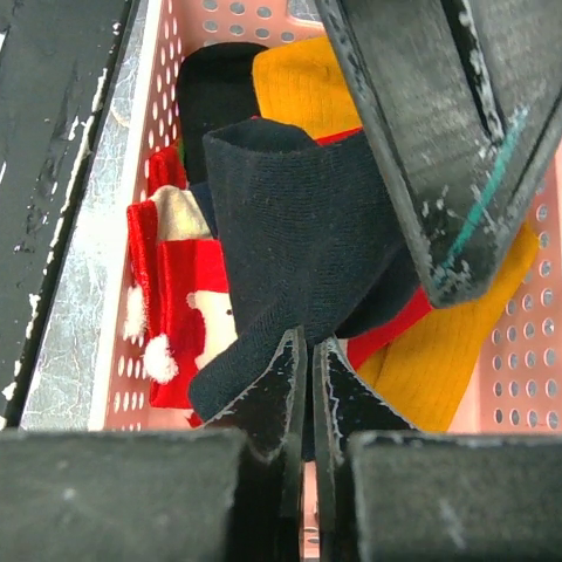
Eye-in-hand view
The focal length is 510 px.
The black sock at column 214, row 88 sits 0.194 metres from the gripper's fingertips.
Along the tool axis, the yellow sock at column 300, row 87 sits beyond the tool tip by 0.182 metres.
